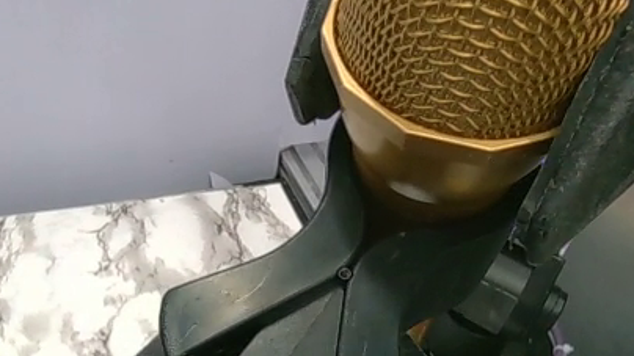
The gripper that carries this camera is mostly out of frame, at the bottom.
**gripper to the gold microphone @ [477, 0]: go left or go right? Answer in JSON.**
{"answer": "right"}

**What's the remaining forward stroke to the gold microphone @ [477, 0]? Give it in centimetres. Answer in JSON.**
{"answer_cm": 0.5}

